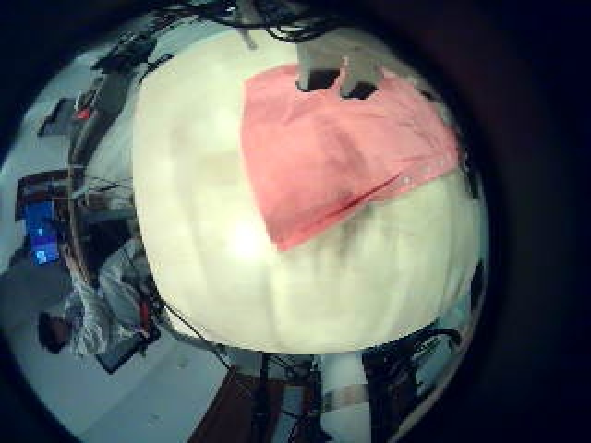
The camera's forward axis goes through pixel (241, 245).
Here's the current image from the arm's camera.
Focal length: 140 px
* **point-to-point distance point (x=172, y=139)–point (x=217, y=196):** 0.15 m
* **closer to camera (point (x=213, y=120) vs point (x=172, y=139)):** Point (x=213, y=120)
* **measured distance point (x=229, y=338) to point (x=213, y=120):** 0.41 m
* **distance to point (x=183, y=301) minus distance to point (x=217, y=196):** 0.09 m
* **d(point (x=183, y=301), point (x=342, y=309)):** 0.31 m
